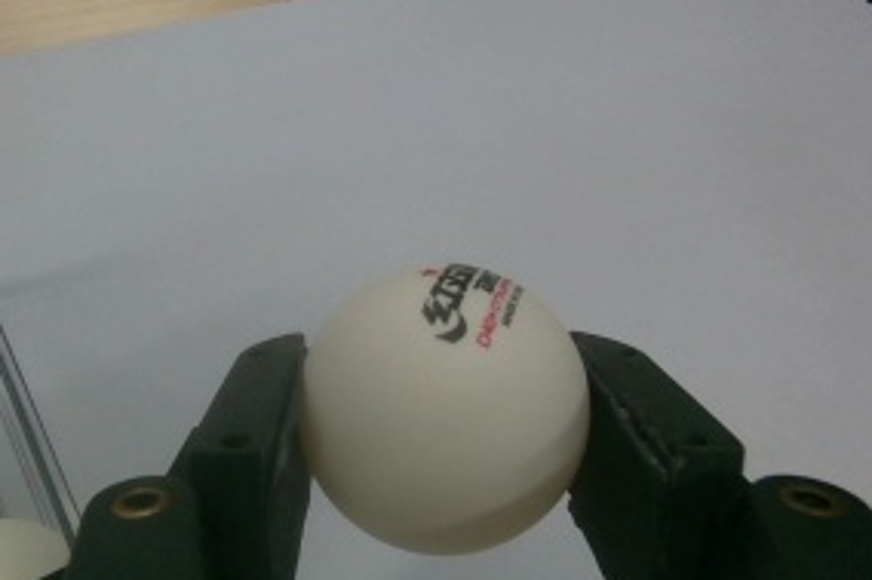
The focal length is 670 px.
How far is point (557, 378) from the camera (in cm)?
7.2
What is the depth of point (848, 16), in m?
0.443
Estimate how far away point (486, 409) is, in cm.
6.8
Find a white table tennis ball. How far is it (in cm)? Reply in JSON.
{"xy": [446, 385], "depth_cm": 6.8}
